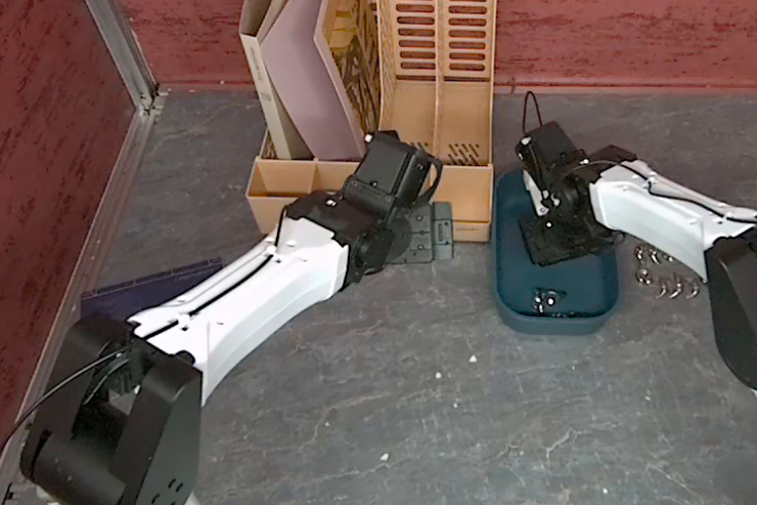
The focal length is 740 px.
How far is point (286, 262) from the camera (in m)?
0.573
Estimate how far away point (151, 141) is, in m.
1.185
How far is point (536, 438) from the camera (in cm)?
87.6
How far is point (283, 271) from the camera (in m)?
0.565
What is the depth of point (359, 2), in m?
1.059
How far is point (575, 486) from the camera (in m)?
0.844
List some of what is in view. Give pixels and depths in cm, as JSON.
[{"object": "patterned gold black booklet", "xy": [354, 36], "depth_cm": 102.9}, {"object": "beige plastic file organizer", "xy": [410, 31], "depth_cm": 117.4}, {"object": "pink paper folder", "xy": [319, 106], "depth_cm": 102.4}]
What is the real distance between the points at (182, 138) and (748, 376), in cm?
91.0
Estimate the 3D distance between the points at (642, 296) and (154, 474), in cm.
69.4
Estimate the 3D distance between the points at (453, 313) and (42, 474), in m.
0.571
